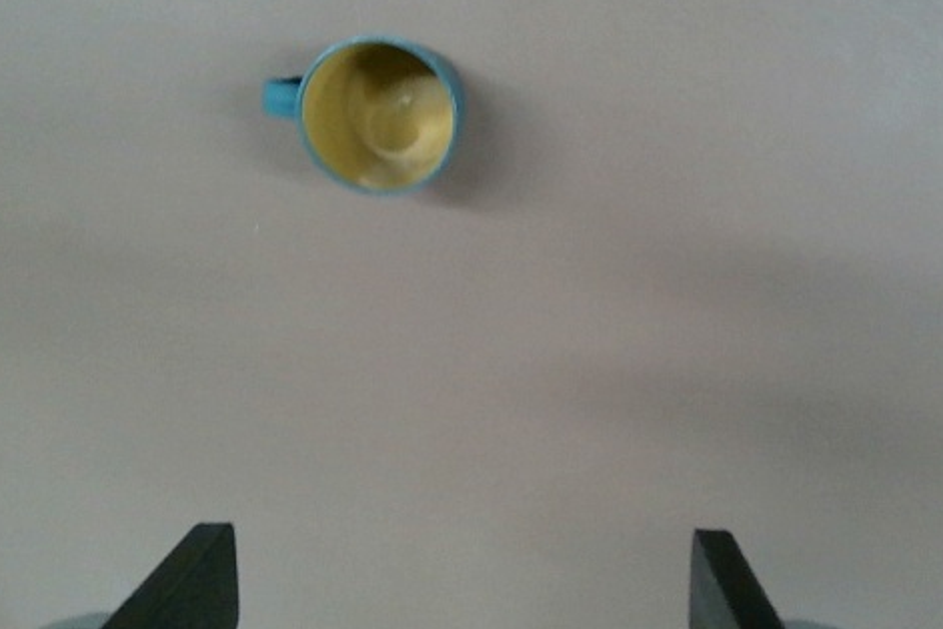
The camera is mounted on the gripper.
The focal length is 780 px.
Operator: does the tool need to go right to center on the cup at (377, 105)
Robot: no
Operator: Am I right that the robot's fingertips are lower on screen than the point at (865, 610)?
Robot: No.
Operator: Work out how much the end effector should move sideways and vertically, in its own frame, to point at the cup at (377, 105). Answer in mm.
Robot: Move 77 mm to the left and 121 mm up.
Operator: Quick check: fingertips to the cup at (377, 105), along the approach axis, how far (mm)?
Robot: The cup at (377, 105): 345 mm.
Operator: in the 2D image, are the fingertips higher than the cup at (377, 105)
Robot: No.
